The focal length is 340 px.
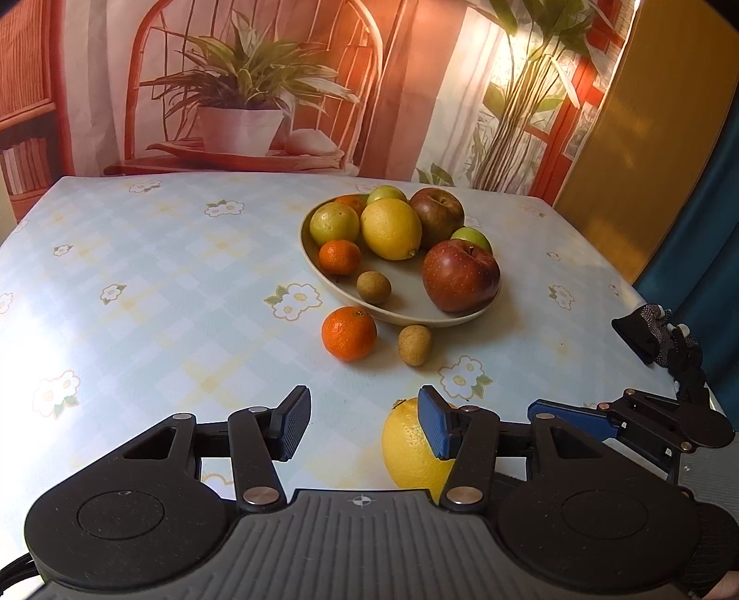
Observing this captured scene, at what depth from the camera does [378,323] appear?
0.277m

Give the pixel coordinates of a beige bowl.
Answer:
(402, 314)

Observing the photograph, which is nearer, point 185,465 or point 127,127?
point 185,465

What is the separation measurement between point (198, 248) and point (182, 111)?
0.316 metres

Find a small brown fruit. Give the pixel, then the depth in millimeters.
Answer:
[414, 345], 240 millimeters

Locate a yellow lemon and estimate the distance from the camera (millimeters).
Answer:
[409, 450], 146 millimeters

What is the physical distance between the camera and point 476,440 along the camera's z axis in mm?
82

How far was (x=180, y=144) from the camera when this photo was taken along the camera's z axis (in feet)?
1.533

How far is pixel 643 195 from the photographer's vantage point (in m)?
0.588

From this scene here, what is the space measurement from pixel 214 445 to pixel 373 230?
0.247 metres

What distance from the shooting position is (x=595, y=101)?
20.46 inches

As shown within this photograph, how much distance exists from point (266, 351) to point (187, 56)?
1.531 feet

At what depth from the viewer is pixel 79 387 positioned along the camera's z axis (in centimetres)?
17.5

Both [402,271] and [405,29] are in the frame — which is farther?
[405,29]

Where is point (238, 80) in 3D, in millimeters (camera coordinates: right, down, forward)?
(-188, -351, 412)

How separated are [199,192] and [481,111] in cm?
50.5

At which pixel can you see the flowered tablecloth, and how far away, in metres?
[139, 286], 0.250 metres

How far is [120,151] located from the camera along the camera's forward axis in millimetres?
437

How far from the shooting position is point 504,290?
348 millimetres

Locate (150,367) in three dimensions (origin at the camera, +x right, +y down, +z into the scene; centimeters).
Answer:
(-14.6, 3.8, 20.4)

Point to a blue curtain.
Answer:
(702, 259)

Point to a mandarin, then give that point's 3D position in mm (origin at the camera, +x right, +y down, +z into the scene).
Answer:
[349,333], at (-9, 14, 227)

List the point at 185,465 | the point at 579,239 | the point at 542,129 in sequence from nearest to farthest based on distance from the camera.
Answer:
the point at 185,465 < the point at 579,239 < the point at 542,129
